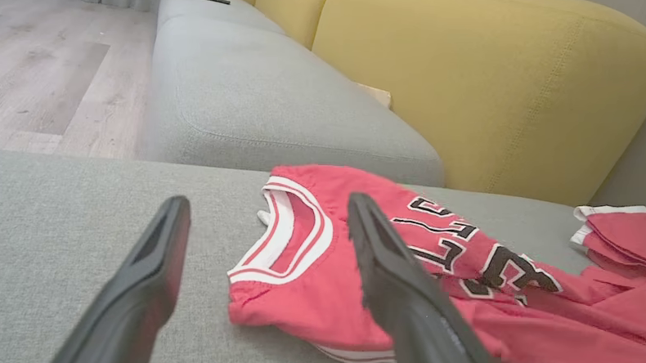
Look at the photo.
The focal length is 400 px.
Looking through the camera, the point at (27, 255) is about 24.6cm away.
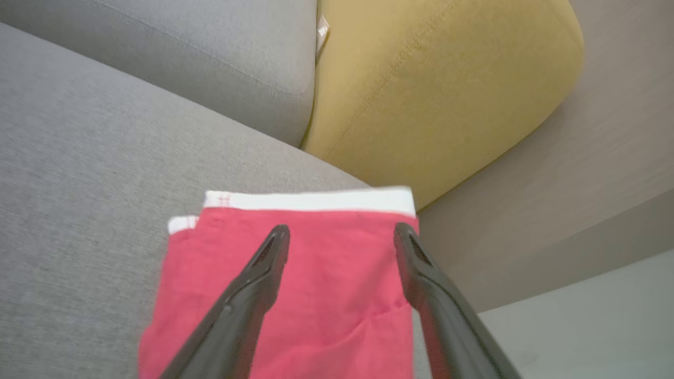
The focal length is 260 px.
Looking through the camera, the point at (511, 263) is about 43.0cm away.
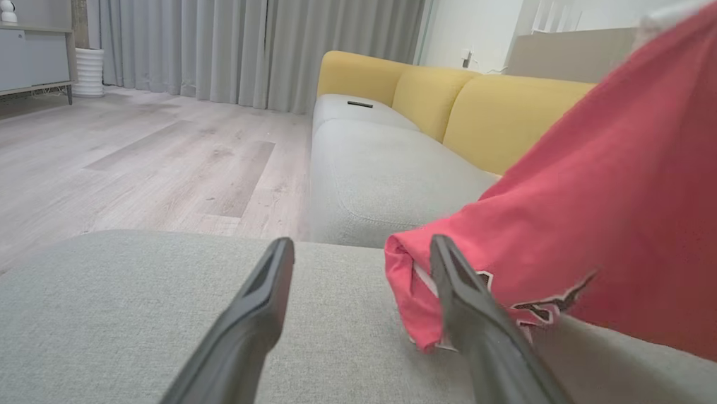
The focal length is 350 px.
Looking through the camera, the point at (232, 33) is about 337.3cm away.
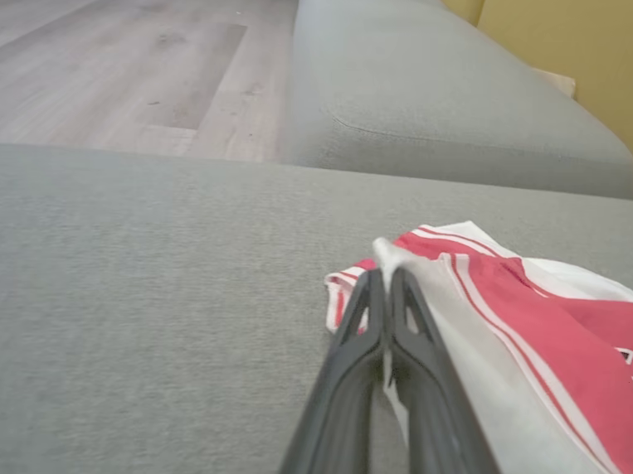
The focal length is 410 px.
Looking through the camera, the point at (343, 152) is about 55.0cm away.
